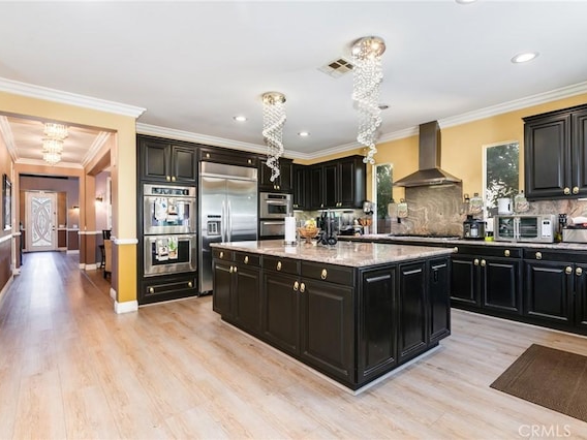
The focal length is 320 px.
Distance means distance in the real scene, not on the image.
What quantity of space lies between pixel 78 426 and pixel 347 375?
169cm

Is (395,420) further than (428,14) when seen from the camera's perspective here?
No

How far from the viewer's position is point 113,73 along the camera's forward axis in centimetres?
325

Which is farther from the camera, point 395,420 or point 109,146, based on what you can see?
point 109,146

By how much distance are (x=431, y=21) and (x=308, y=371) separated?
287 centimetres

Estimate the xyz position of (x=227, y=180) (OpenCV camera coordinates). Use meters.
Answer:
(-1.12, -0.68, 5.45)

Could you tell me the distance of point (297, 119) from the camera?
4736 millimetres

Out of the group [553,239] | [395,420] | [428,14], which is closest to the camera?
[395,420]

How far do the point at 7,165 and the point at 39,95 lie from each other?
3694 millimetres

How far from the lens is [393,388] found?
226 centimetres

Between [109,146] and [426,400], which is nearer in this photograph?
[426,400]

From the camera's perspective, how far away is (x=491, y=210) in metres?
4.27

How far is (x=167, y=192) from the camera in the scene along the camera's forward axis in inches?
192

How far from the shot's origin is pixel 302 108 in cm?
429

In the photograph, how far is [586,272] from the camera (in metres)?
3.03

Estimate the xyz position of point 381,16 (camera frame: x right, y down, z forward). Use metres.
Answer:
(0.65, -1.50, 2.29)

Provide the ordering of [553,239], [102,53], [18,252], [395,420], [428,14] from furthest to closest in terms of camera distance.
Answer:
1. [18,252]
2. [553,239]
3. [102,53]
4. [428,14]
5. [395,420]

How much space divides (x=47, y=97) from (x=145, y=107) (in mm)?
1018

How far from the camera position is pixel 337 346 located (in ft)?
7.49

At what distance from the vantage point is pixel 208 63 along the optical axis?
3.03 metres

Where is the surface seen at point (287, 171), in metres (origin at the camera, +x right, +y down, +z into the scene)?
(-0.11, -0.97, 6.42)

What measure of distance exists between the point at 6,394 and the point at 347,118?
15.1 ft

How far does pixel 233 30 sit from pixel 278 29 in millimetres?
359
